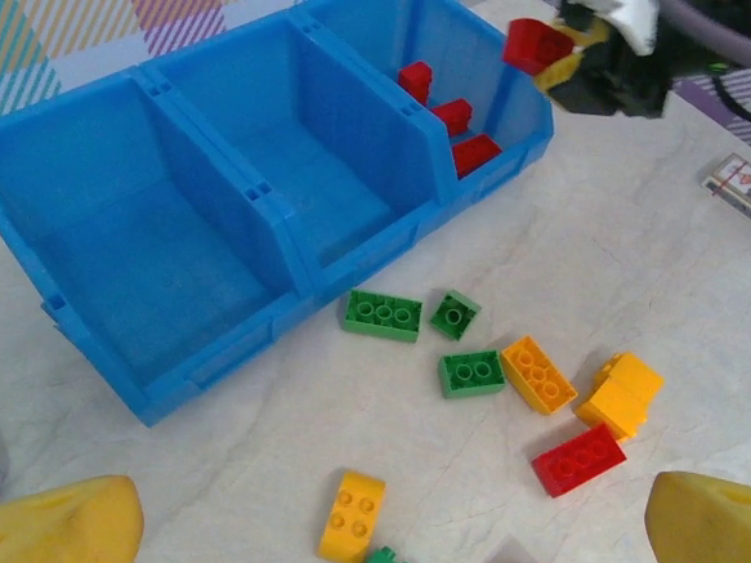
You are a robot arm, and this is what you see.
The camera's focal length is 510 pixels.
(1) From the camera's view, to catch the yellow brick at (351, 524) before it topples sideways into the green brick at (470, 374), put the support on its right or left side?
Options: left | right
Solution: right
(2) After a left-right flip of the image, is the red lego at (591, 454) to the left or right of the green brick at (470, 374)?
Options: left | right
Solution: left
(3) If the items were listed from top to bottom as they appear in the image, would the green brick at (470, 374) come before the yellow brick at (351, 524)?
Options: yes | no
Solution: yes
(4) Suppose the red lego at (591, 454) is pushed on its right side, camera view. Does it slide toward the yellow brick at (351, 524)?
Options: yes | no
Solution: yes
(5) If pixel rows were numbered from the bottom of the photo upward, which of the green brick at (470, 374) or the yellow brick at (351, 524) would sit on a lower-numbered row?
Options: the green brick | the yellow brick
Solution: the yellow brick
